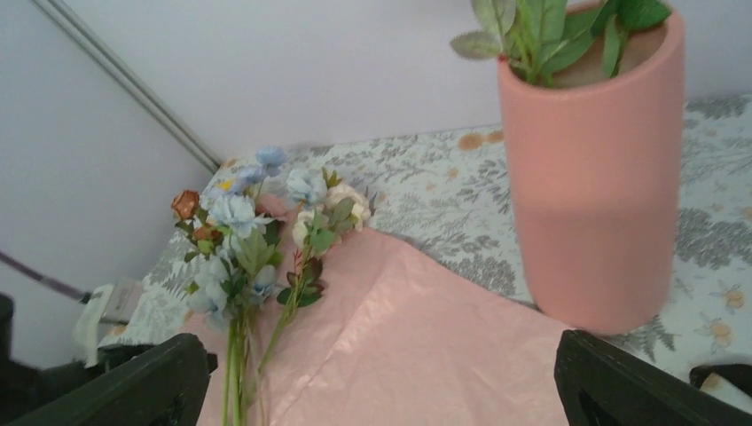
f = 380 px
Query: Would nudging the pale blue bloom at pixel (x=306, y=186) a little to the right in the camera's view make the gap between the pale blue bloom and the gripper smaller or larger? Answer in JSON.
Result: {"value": "smaller"}
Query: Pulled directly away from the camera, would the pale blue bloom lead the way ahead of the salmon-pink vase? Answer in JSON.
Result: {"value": "yes"}
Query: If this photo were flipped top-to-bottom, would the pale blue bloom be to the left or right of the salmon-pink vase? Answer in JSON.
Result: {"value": "left"}
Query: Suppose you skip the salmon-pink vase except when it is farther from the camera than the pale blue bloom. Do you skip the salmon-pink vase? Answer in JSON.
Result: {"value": "yes"}
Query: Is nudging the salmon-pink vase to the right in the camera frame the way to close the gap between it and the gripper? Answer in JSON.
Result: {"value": "no"}
